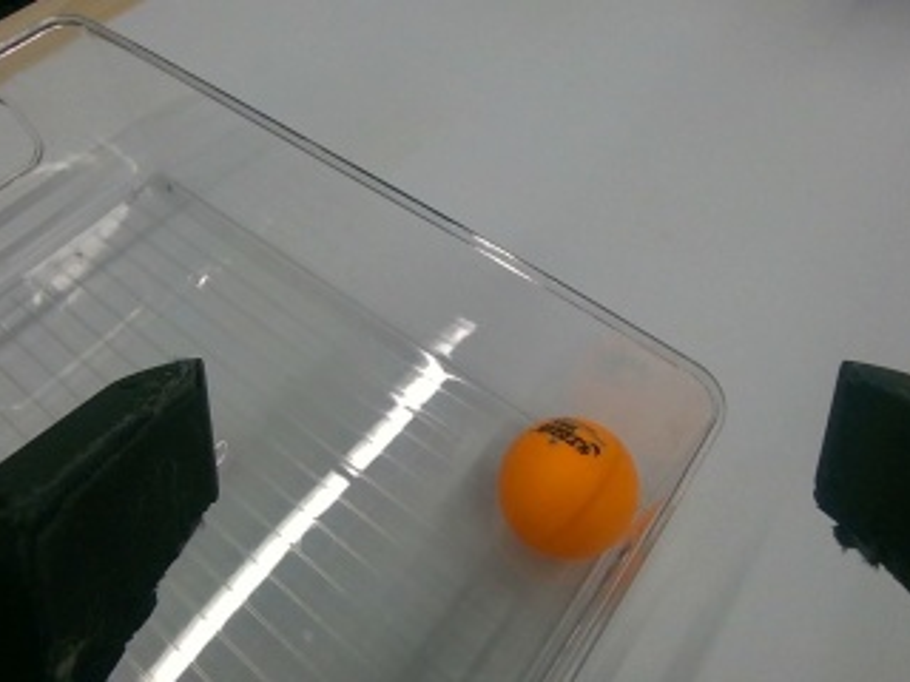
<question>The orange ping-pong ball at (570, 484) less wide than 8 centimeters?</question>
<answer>yes</answer>
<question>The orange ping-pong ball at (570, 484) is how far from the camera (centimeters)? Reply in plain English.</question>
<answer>I'd say 16.5 centimeters.</answer>
